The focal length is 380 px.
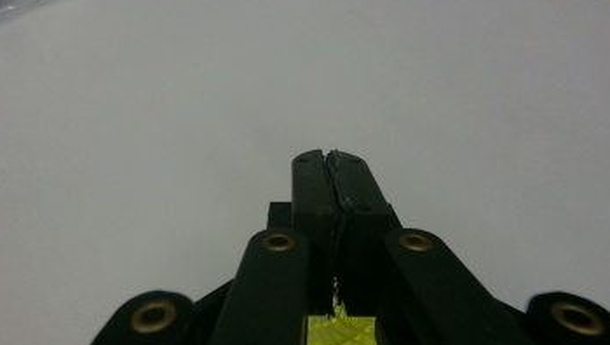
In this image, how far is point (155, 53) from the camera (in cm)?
21.9

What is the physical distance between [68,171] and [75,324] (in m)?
0.07

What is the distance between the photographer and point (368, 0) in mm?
250

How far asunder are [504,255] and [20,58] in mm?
275

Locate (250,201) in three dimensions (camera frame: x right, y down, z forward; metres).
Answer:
(-0.025, 0.013, 0.171)

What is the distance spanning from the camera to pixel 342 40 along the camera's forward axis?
228 millimetres

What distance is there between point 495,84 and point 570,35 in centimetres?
7.2

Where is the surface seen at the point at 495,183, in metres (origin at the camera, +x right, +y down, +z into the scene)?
(0.089, 0.005, 0.180)

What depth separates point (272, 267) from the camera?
2.61 inches

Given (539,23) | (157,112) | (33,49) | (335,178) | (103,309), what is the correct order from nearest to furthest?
(335,178) → (103,309) → (157,112) → (33,49) → (539,23)

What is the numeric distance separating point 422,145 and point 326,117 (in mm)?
50

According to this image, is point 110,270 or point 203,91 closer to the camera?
point 110,270

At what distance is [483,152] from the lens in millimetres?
189

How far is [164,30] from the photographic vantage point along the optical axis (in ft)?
0.75

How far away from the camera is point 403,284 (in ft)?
0.22

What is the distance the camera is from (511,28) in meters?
0.24

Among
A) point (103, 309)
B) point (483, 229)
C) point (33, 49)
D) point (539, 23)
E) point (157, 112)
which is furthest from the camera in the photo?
point (539, 23)

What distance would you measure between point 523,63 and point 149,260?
0.23m

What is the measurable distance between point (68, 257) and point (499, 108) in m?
0.22

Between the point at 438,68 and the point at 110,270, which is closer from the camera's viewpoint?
the point at 110,270

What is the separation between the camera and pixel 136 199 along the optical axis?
0.17 metres

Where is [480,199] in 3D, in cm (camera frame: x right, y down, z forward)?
(8.0, 1.2, 17.5)
